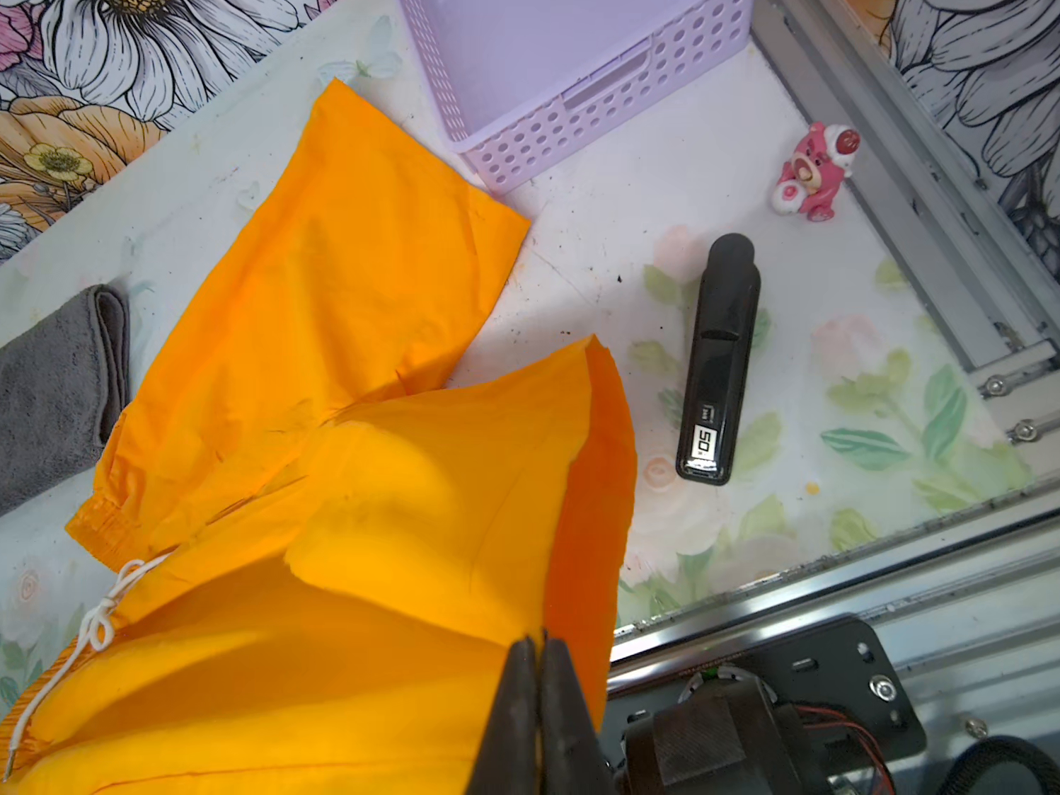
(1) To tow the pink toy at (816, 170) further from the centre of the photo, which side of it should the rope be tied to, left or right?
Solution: right
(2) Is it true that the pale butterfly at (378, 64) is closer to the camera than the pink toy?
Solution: no
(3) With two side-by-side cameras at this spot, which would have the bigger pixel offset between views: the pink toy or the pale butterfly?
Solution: the pink toy
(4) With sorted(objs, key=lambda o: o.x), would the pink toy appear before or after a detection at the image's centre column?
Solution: after
